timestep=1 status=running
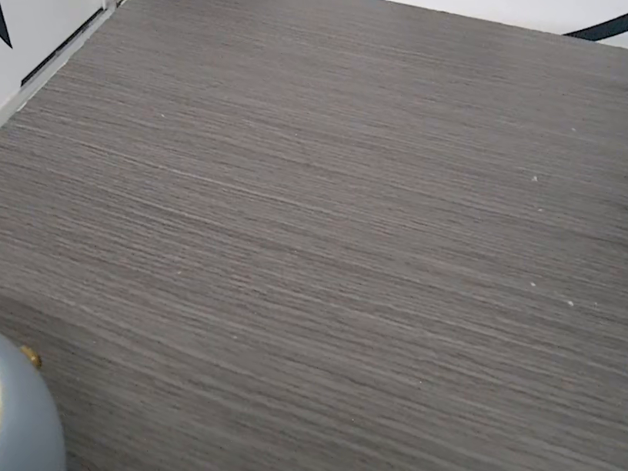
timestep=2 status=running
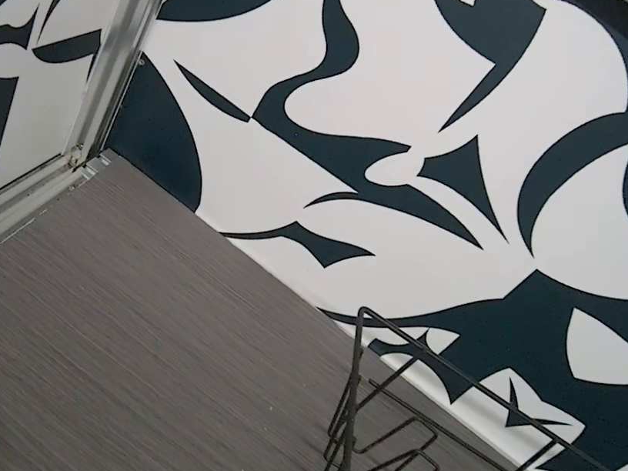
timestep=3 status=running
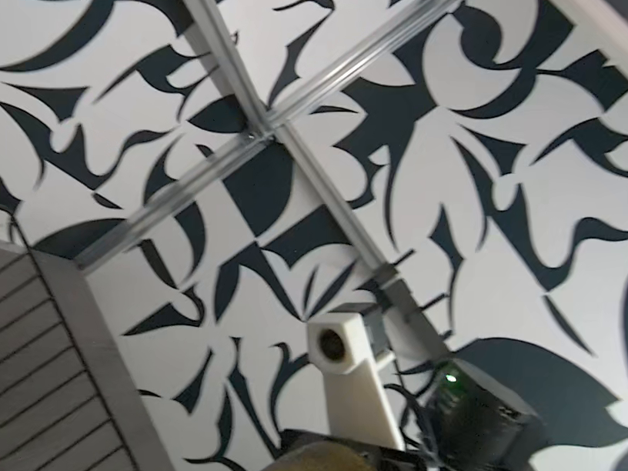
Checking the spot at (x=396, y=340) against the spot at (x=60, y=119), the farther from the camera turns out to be the spot at (x=396, y=340).
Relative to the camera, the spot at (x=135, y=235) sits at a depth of 37.1 inches.
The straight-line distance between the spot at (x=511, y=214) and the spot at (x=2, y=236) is 31.6 inches.
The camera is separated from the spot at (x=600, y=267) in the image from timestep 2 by 22.8 inches.
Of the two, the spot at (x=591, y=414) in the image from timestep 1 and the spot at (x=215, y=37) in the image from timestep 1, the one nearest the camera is the spot at (x=591, y=414) in the image from timestep 1.
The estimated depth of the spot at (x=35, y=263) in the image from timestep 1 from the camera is 8.0 inches.
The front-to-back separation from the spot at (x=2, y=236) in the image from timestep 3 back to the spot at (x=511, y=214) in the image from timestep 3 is 7.9 inches.
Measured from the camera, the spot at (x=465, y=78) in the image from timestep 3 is 37.7 inches away.
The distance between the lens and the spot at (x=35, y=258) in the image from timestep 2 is 16.3 inches.
